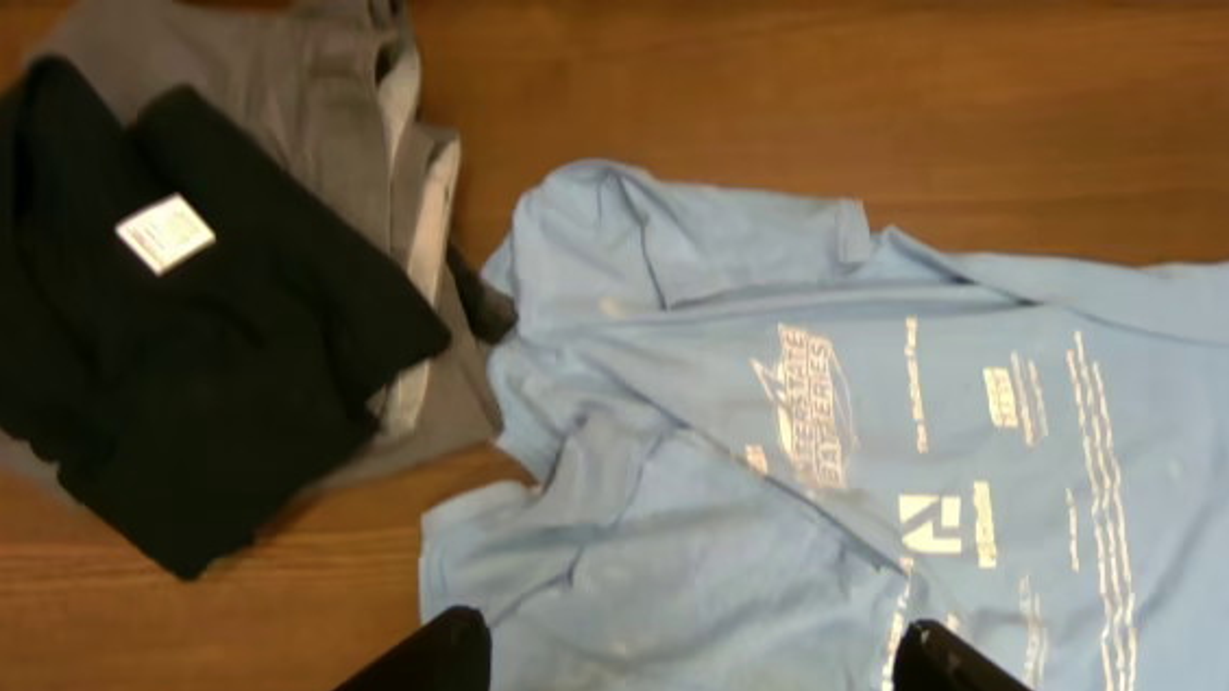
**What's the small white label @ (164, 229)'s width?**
3.4 centimetres

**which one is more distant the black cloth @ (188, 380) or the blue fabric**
the blue fabric

